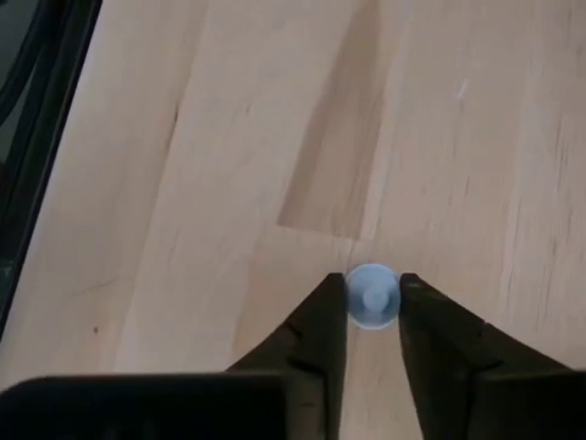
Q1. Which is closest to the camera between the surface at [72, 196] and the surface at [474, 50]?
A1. That's the surface at [474, 50].

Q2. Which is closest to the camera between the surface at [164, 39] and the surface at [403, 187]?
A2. That's the surface at [403, 187].

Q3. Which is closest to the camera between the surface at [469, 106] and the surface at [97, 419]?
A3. That's the surface at [97, 419].

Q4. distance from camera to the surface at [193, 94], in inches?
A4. Roughly 6.6 inches.

